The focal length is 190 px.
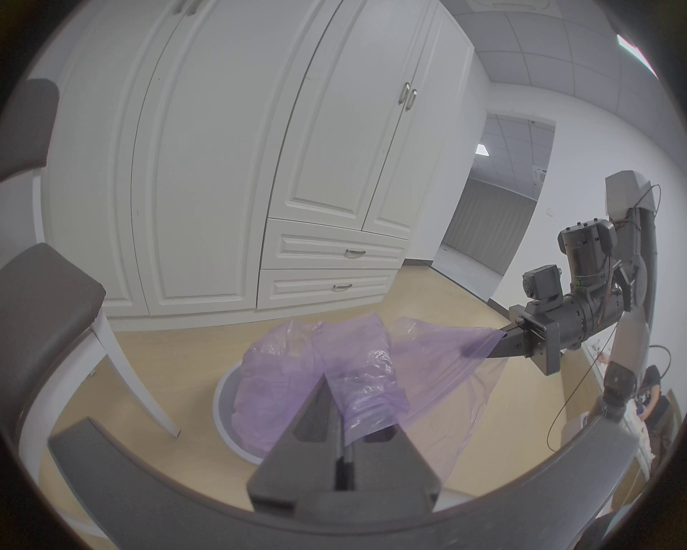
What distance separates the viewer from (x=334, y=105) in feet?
1.471

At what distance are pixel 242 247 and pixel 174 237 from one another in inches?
8.27

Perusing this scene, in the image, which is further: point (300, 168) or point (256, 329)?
point (256, 329)

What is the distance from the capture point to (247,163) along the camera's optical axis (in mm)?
426

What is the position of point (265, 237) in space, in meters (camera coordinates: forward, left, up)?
(0.569, 0.252, 0.122)

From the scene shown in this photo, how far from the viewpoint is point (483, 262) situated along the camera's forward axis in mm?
5285

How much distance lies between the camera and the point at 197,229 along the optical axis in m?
0.437

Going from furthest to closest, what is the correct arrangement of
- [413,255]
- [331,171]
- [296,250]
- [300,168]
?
[413,255], [296,250], [331,171], [300,168]

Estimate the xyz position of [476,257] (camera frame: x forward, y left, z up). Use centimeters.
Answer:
(540.0, -447.2, 59.9)

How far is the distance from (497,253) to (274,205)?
7.024 metres

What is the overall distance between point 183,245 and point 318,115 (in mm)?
555

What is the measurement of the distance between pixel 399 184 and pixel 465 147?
1.883 meters

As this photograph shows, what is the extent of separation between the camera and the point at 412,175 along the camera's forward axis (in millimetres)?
777

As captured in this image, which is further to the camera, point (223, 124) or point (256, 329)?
point (256, 329)

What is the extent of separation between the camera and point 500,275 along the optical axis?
4926mm

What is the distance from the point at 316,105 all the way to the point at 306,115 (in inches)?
1.69

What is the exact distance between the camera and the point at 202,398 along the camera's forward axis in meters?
0.386

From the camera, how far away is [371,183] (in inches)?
27.07

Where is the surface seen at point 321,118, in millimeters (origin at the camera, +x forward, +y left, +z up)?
(458, 65, 476)

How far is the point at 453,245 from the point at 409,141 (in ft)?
20.344

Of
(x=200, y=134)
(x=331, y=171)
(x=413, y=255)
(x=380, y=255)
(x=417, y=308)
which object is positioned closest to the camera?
(x=200, y=134)

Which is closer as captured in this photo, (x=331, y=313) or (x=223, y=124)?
(x=223, y=124)

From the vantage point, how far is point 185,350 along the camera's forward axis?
488 mm
